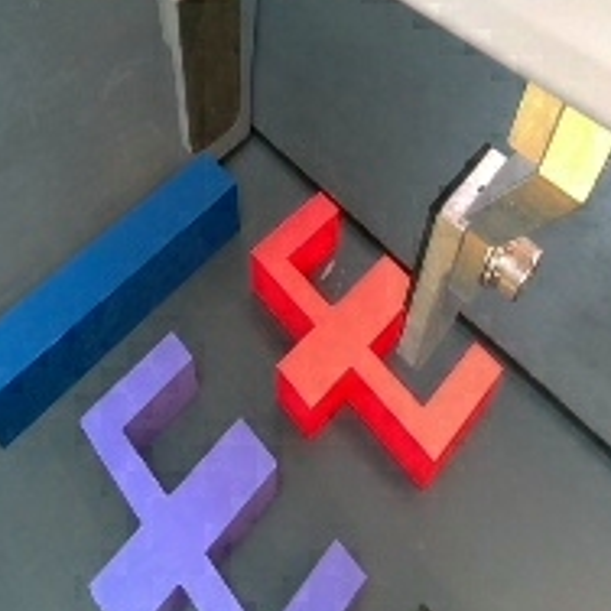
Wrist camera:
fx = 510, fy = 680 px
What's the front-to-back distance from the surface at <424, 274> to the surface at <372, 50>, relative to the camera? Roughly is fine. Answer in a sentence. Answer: From the viewpoint, the surface at <372, 50> is farther than the surface at <424, 274> by approximately 0.26 metres.
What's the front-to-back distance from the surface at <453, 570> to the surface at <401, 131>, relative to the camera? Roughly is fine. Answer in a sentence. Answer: From the viewpoint, the surface at <401, 131> is farther than the surface at <453, 570> by approximately 0.10 metres.
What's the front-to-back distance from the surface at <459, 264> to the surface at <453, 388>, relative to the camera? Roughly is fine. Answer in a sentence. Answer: From the viewpoint, the surface at <453, 388> is farther than the surface at <459, 264> by approximately 0.18 metres.
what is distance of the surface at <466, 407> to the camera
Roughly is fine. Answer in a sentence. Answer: Relative to the camera, the surface at <466, 407> sits at a depth of 0.30 metres.
